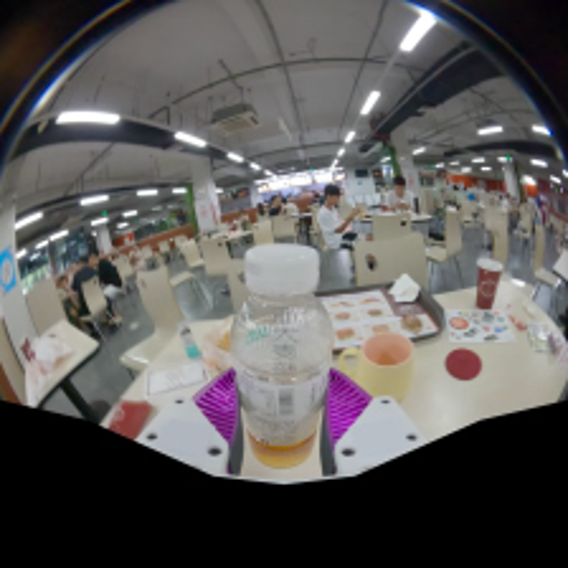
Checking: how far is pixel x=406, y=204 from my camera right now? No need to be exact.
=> about 2.3 meters
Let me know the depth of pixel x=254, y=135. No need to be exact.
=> about 5.5 meters
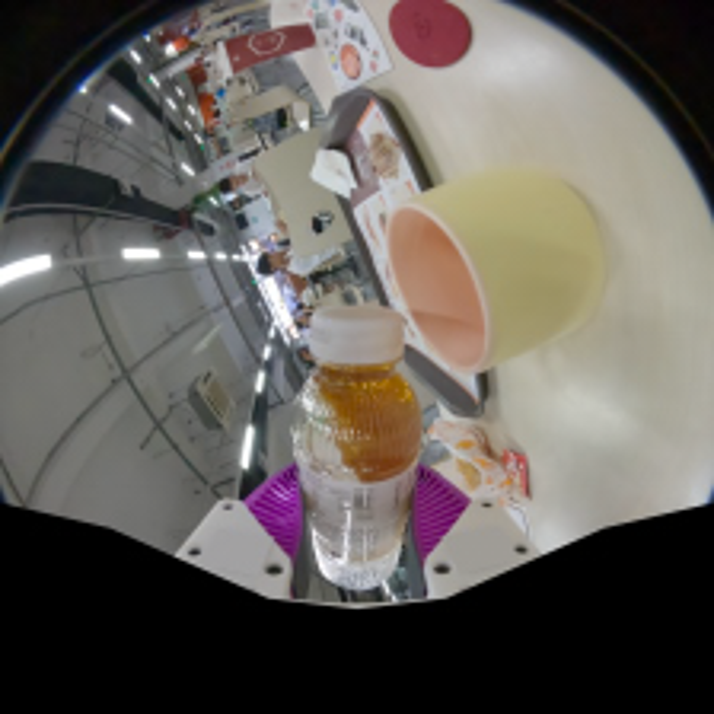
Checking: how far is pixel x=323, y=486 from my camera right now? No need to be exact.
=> about 0.1 meters
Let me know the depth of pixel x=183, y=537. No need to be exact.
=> about 2.7 meters
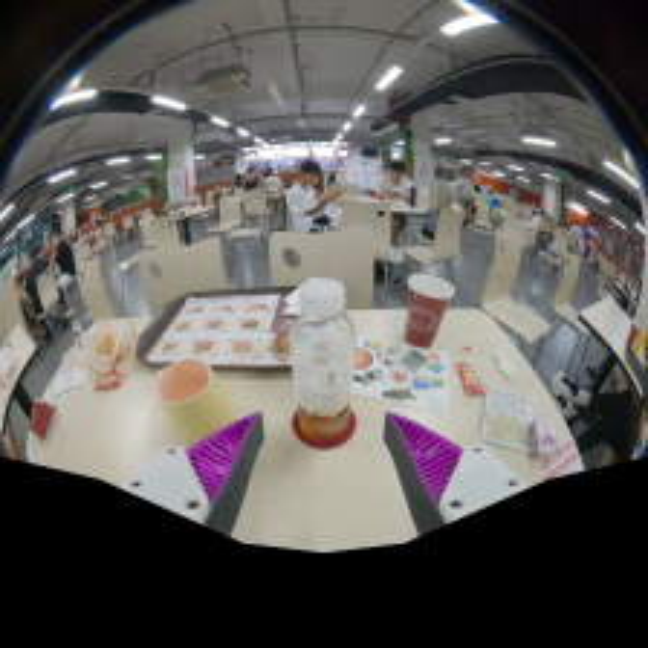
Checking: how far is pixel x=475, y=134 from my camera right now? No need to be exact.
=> about 4.6 meters
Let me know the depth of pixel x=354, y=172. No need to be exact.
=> about 6.7 meters
